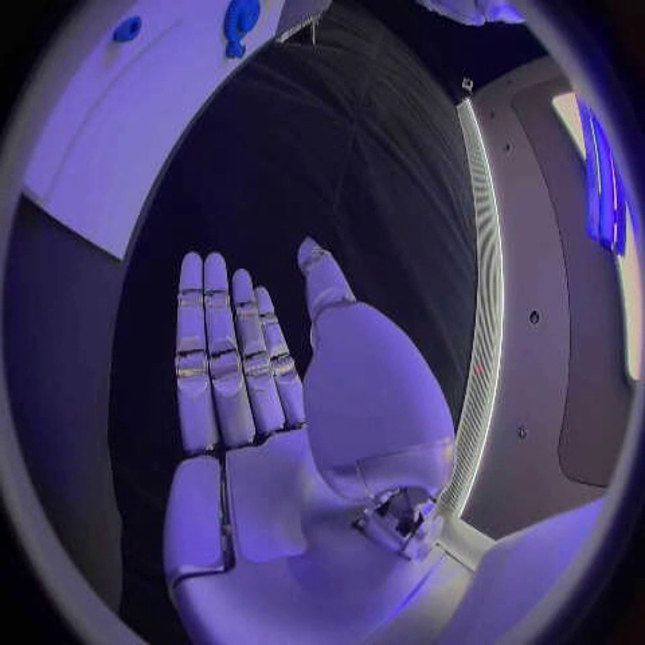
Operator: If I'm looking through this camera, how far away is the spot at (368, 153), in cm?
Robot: I'd say 65.4 cm.
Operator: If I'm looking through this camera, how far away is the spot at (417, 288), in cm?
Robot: I'd say 79.9 cm.
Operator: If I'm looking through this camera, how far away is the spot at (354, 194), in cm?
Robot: I'd say 63.6 cm.
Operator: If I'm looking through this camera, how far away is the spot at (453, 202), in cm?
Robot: I'd say 94.3 cm.
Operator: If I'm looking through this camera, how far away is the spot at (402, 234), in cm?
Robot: I'd say 74.5 cm.
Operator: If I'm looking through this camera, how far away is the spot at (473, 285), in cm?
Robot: I'd say 111.3 cm.
